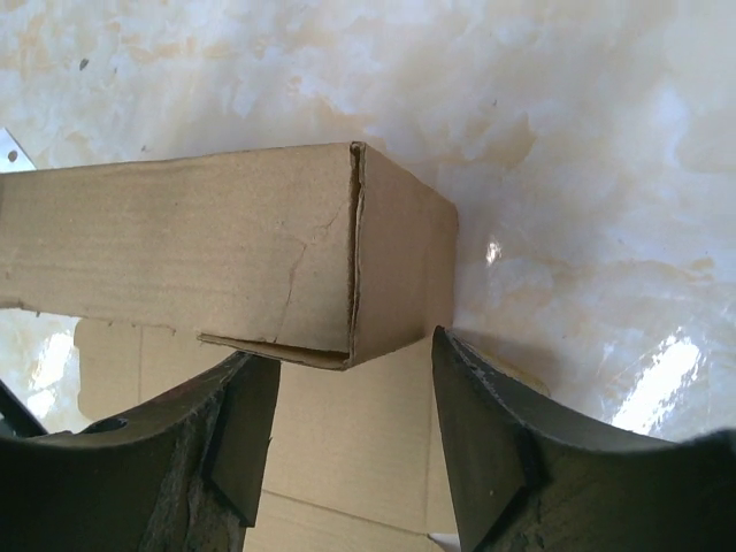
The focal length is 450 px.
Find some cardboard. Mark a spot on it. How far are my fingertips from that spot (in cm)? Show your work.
Where the fingertips would meet: at (356, 341), depth ≈ 14.9 cm
Cardboard: at (307, 255), depth ≈ 10.4 cm
Forward = object depth - fingertip depth = 10.4 - 14.9 = -4.5 cm
Right of the fingertips ≈ -1.0 cm
Down from the fingertips ≈ -2.6 cm
Total distance = sqrt(forward^2 + right^2 + down^2) = sqrt((-4.5)^2 + (-1.0)^2 + (-2.6)^2) = 5.3 cm
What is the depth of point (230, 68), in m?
0.23
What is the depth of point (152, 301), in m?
0.12
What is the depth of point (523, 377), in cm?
17.4
